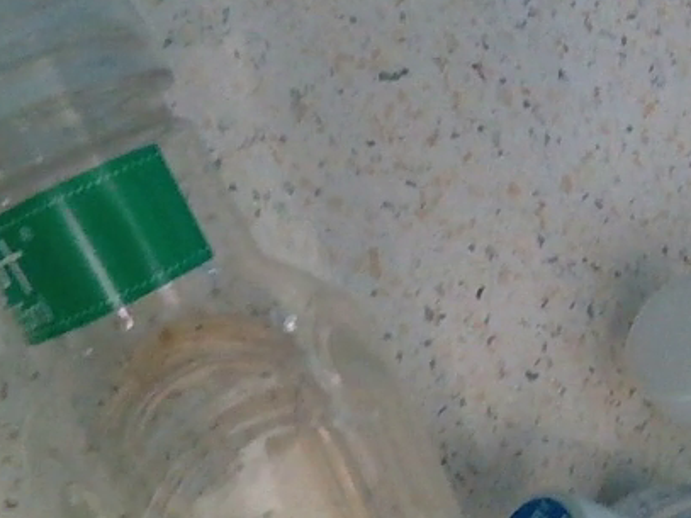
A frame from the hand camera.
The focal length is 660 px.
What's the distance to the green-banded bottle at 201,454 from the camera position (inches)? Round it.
6
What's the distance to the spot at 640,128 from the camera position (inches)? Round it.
7
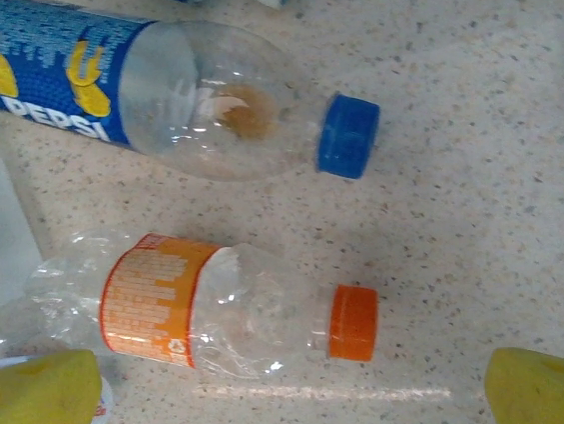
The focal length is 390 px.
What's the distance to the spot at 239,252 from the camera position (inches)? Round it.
7
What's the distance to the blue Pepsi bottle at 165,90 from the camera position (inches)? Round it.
6
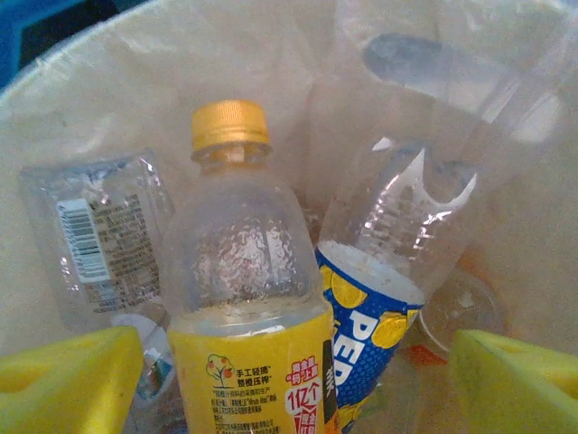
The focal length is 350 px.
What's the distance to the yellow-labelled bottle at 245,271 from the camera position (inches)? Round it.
4
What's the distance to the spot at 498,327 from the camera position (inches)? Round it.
8
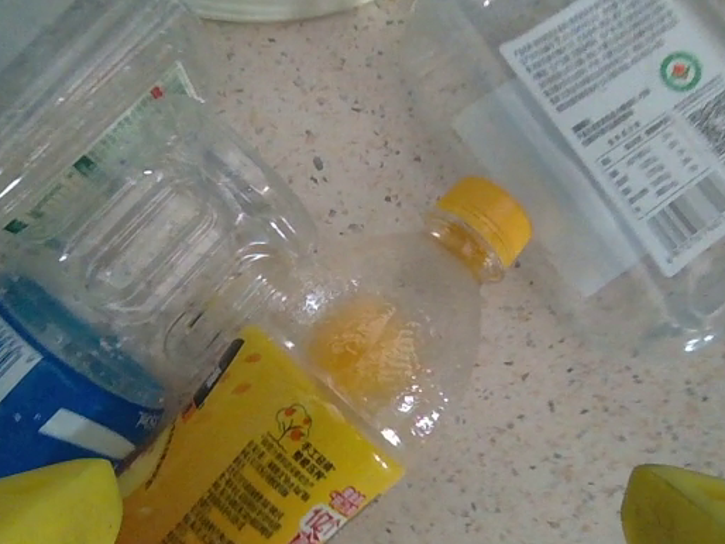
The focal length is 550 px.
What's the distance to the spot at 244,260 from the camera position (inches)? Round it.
6
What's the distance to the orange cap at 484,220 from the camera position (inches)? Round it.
6
